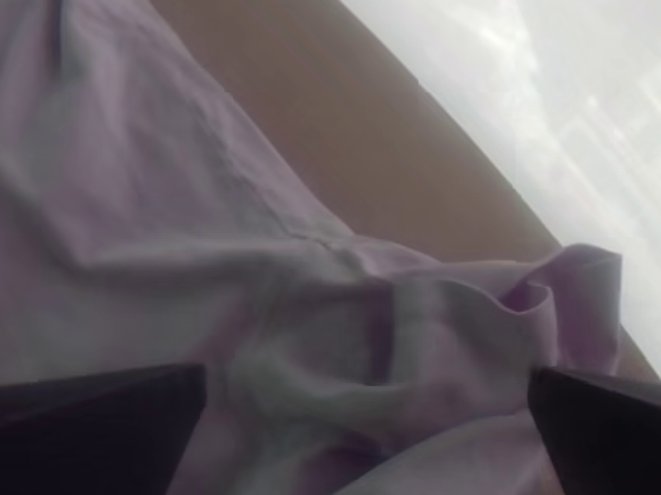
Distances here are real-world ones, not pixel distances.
Euclidean the spot at [109, 465]–the spot at [350, 159] - 11in
straight-line distance the spot at [240, 233] to the spot at [393, 229] - 4in
farther from lens, the spot at [109, 465] or the spot at [350, 159] - the spot at [350, 159]
larger camera distance the spot at [114, 147] or the spot at [393, 229] - the spot at [393, 229]
lens-to-spot at [240, 233] distance - 10in
